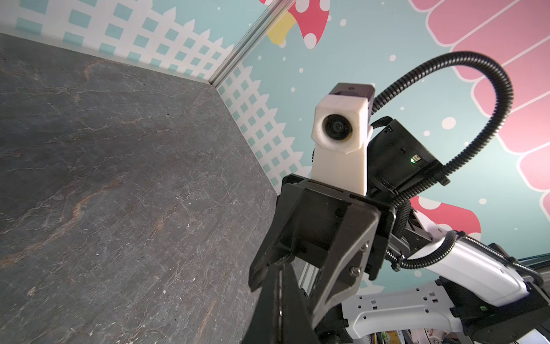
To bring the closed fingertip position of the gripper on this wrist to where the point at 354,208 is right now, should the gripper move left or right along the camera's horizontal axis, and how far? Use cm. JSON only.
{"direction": "right", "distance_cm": 5.7}

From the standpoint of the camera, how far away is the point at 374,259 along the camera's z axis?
16.3cm

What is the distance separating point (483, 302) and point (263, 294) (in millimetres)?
419

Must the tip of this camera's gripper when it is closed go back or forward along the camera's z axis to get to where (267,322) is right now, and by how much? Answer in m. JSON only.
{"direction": "back", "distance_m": 0.033}

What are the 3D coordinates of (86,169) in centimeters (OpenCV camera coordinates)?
(-30.8, 0.5, 30.8)

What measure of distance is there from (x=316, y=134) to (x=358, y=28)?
60.0 cm

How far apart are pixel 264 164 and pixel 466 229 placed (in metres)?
0.671

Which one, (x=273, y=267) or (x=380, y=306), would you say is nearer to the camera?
(x=273, y=267)

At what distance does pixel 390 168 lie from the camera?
0.202 meters

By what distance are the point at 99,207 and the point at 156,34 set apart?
439mm

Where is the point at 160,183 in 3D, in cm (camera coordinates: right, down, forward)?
(-24.3, 3.3, 39.4)

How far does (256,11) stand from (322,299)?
0.760m

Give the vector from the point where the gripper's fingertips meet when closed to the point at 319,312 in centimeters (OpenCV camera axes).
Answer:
(2.3, 2.5, 1.2)

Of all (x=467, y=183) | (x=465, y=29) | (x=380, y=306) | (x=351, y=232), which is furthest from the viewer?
(x=467, y=183)

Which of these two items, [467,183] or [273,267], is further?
[467,183]

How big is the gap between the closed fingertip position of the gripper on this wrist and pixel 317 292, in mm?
28

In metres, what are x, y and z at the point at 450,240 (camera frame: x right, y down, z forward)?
(0.231, 0.093, 0.258)

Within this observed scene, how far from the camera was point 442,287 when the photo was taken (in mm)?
355

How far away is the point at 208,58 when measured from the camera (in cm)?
68.4

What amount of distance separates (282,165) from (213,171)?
29.9cm

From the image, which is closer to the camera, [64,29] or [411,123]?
[64,29]

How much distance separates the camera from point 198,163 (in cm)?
50.1

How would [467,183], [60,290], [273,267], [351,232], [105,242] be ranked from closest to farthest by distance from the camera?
[273,267] → [351,232] → [60,290] → [105,242] → [467,183]

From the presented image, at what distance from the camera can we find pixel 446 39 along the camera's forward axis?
1.655 ft

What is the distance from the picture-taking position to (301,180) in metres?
0.193

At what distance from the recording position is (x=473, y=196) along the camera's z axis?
21.34 inches

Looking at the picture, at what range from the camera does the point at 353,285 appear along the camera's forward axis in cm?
14.1
